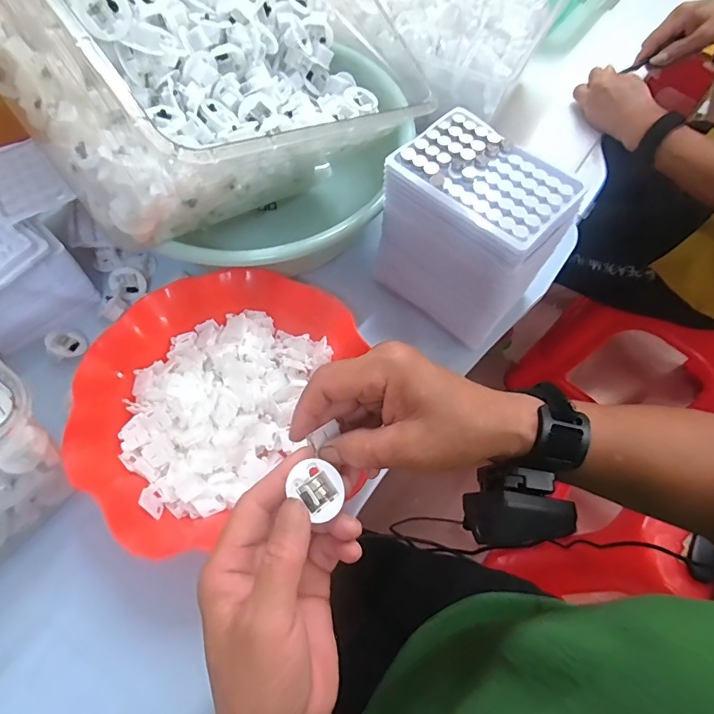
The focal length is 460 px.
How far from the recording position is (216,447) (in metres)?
0.36

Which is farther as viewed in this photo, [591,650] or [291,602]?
[591,650]

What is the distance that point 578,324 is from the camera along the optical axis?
0.91 metres

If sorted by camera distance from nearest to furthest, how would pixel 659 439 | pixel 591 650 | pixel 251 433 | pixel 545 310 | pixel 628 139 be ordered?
pixel 591 650 → pixel 659 439 → pixel 251 433 → pixel 628 139 → pixel 545 310

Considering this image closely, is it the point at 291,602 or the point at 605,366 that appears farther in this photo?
the point at 605,366

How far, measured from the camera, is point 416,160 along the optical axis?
1.164 ft

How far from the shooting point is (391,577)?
503 millimetres

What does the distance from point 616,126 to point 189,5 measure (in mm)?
549

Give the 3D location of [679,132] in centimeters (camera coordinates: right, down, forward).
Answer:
(39.8, -27.8, 56.9)

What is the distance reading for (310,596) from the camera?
0.835ft

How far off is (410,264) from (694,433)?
246mm

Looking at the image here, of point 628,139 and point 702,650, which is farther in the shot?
point 628,139

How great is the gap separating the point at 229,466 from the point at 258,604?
163 millimetres

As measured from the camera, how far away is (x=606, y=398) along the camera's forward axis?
130.8 centimetres

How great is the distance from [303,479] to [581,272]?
69.2 centimetres

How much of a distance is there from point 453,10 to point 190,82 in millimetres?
313

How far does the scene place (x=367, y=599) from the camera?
1.600 feet

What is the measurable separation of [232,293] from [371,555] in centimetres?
32.1

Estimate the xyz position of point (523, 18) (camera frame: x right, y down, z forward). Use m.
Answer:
(0.211, -0.428, 0.583)

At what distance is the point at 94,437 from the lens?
344 millimetres

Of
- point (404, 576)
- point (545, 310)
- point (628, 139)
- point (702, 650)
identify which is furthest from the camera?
point (545, 310)

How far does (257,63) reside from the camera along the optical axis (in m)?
0.39

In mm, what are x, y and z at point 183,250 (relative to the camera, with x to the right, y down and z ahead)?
(-139, -85, 369)
